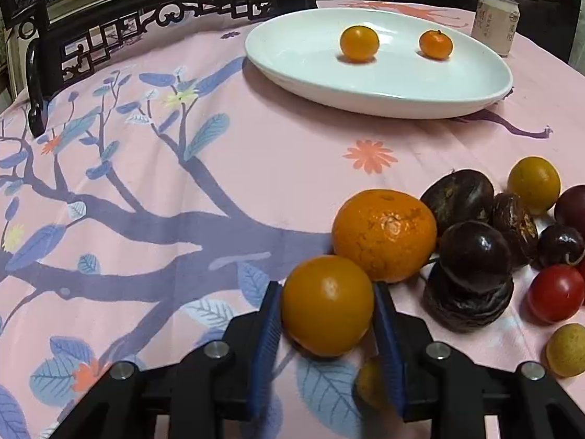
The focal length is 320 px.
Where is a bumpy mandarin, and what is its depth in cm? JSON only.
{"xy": [385, 234], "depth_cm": 12.2}
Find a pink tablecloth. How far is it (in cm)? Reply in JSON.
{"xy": [117, 190], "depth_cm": 17.5}
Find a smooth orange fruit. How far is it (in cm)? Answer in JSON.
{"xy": [327, 305], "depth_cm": 10.4}
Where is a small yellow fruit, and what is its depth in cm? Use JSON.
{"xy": [368, 382], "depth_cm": 10.1}
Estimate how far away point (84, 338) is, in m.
0.11
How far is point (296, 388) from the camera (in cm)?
11.0
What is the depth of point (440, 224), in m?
0.14
